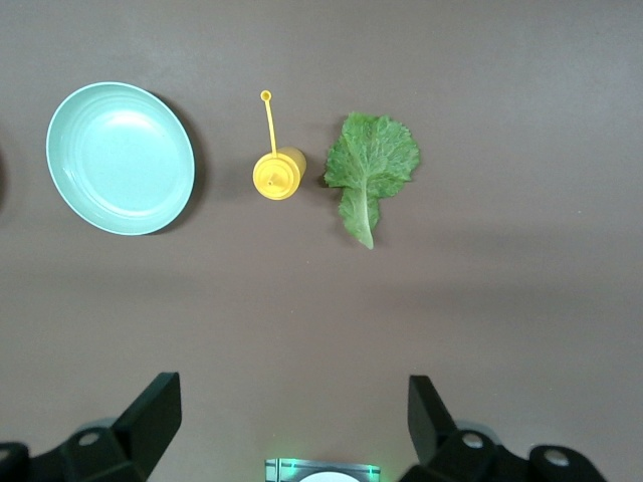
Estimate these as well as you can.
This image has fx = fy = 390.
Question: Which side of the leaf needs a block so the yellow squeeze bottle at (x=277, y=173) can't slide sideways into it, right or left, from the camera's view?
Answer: left

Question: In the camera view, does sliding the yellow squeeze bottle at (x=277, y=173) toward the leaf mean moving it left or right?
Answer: right

